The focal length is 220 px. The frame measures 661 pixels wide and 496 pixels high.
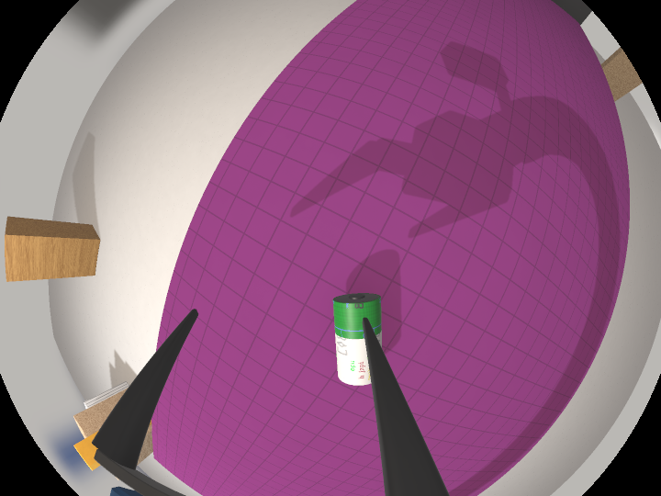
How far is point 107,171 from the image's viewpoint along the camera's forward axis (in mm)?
1072

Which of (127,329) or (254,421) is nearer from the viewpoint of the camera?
(254,421)

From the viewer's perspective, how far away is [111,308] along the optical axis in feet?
3.38

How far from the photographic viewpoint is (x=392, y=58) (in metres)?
0.16

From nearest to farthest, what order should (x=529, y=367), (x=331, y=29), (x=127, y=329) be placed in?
(x=529, y=367) → (x=331, y=29) → (x=127, y=329)

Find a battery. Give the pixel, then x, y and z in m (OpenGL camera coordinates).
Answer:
(353, 334), at (0.015, -0.055, -0.131)

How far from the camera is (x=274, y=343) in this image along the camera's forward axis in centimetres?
17.2

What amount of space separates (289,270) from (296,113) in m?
0.14

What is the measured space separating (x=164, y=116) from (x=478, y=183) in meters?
1.68

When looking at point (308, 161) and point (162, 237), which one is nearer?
point (308, 161)

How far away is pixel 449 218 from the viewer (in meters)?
0.15

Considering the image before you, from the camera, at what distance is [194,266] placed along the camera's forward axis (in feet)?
0.60

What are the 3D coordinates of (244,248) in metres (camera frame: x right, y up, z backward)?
(-0.073, 0.000, -0.177)

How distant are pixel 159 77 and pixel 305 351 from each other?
7.295 feet

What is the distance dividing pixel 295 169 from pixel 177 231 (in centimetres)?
105.0

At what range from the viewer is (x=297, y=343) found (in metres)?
0.17

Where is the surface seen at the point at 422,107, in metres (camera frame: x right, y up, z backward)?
(0.083, 0.127, -0.158)

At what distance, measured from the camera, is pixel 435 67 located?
155 millimetres
